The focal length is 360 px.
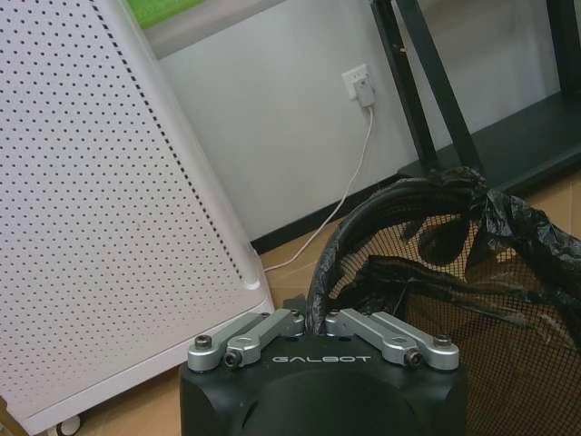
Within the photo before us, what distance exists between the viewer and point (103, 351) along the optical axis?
2.335 feet

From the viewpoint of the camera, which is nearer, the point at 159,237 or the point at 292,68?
the point at 159,237

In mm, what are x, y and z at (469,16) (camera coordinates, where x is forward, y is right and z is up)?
(1131, 569, 669)

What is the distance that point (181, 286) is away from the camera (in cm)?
70.2

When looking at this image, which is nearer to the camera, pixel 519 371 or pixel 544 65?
pixel 519 371

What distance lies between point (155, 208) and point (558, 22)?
50.29 inches

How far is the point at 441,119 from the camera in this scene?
3.969ft

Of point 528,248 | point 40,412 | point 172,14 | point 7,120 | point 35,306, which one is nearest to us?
point 528,248

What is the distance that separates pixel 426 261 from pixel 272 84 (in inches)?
38.48

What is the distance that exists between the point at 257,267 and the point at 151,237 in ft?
0.810

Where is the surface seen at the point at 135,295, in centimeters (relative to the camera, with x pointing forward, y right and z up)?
(69.1, -30.3, -13.6)

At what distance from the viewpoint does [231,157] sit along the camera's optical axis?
1.158m

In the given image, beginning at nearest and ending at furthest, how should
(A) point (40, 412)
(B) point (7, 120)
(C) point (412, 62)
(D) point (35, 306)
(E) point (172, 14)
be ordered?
(B) point (7, 120), (D) point (35, 306), (A) point (40, 412), (E) point (172, 14), (C) point (412, 62)

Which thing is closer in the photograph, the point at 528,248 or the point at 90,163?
the point at 528,248

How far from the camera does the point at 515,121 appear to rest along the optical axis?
1146 millimetres

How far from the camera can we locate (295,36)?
1.078 m

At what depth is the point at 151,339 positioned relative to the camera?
2.366 ft

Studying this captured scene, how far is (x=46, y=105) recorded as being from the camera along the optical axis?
57.6 cm

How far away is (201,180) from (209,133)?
1.650 ft

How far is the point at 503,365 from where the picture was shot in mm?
258

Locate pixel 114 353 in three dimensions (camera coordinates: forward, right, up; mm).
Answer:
(717, -358, -259)

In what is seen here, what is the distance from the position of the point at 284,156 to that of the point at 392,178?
380mm

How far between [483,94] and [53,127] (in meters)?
1.257
